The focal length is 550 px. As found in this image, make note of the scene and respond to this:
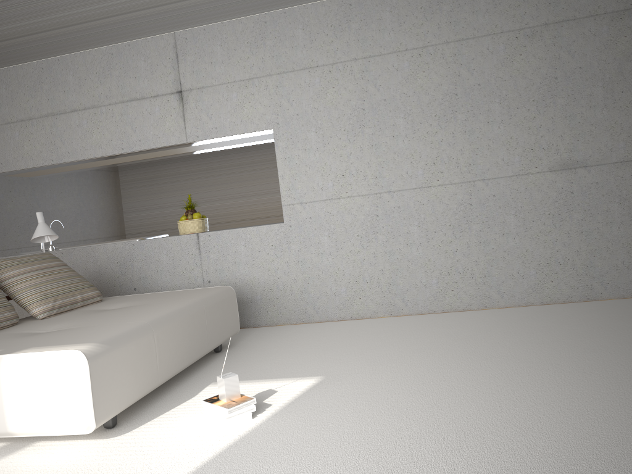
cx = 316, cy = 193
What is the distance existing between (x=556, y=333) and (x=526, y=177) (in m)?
1.56

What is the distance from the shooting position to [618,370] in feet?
9.94

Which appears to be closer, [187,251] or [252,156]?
[187,251]

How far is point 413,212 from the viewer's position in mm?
5177

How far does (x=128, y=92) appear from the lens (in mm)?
5849

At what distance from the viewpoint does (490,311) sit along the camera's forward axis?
4.91m

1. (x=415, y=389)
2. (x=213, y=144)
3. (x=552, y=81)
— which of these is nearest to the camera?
(x=415, y=389)

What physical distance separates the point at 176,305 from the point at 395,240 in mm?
2170

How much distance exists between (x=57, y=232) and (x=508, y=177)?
6.88 meters

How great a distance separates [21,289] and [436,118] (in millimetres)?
3835

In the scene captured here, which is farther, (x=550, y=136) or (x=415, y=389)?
(x=550, y=136)

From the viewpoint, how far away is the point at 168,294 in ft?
15.8

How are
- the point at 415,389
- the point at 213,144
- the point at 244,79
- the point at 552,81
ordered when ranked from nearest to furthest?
the point at 415,389 → the point at 552,81 → the point at 244,79 → the point at 213,144

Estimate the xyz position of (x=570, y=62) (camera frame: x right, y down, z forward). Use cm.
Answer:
(228, -117, 488)

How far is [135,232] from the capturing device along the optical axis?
1035 cm

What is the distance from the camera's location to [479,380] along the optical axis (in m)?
3.15

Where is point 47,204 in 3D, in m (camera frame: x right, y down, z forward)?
(-4.15, 0.17, 8.44)

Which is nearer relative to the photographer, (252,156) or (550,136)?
(550,136)

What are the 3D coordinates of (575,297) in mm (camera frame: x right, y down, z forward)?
(2312, 925, 4860)

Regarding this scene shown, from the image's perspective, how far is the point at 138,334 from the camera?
334 centimetres

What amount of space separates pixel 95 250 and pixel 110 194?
4435mm

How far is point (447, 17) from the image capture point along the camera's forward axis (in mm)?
5122

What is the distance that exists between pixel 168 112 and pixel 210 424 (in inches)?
143
